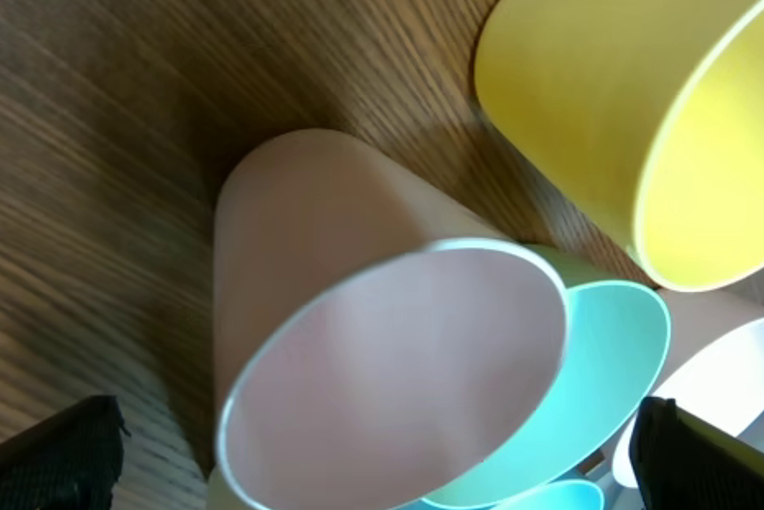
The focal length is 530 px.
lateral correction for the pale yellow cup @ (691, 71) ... Right
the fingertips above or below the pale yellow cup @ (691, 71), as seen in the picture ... Below
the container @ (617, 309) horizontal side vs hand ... Right
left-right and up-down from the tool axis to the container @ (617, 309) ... Right: 99 millimeters, then down: 52 millimeters
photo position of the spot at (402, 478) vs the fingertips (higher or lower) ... Lower
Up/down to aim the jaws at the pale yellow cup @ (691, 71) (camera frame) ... Up
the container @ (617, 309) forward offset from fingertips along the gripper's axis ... 114 millimeters
